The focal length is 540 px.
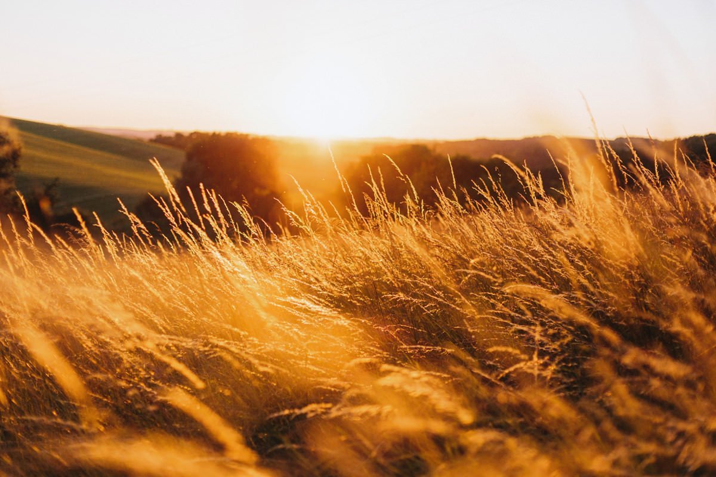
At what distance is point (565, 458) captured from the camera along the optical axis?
5.51 feet

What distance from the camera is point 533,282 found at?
293cm

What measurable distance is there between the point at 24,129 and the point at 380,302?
66536 mm

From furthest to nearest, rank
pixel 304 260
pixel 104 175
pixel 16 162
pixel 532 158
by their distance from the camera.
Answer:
1. pixel 104 175
2. pixel 16 162
3. pixel 532 158
4. pixel 304 260

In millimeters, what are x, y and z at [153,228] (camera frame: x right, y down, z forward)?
(-8383, -428, 22078)

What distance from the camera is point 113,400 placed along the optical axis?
2.66 meters

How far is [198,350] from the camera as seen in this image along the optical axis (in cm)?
299

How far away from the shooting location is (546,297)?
2.53 metres

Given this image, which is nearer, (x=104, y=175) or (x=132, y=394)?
(x=132, y=394)

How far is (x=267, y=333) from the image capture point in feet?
10.3

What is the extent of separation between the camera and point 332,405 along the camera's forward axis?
2.27m

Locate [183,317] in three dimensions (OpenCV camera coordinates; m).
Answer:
(-1.19, 0.54, 3.67)

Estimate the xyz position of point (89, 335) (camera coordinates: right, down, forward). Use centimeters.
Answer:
(-178, 65, 357)

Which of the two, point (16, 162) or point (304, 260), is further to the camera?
point (16, 162)

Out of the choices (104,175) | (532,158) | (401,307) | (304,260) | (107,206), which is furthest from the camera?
(104,175)

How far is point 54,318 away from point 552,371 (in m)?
3.51

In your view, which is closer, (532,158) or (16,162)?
(532,158)

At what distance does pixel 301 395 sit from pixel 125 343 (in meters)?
1.15

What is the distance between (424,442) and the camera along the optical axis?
1.96 metres

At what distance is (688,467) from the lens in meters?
1.57

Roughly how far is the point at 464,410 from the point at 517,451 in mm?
272

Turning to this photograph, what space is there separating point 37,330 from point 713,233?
415 centimetres

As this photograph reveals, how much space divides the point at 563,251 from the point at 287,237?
3.13m
